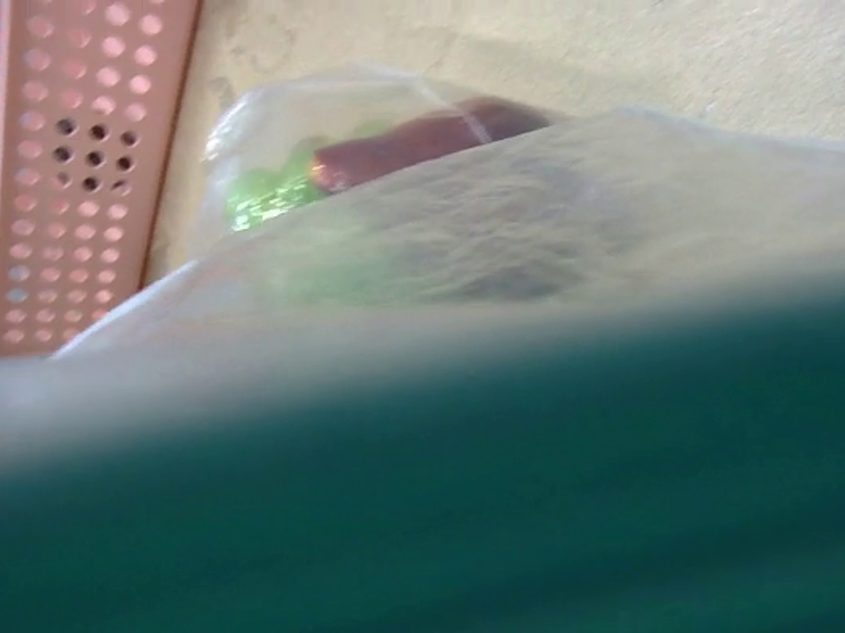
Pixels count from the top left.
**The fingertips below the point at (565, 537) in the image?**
No.

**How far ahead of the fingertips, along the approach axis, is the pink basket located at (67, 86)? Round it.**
23 centimeters or so.

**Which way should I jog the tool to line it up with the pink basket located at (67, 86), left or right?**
Left!

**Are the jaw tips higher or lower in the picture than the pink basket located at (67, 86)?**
The jaw tips are lower in the picture.

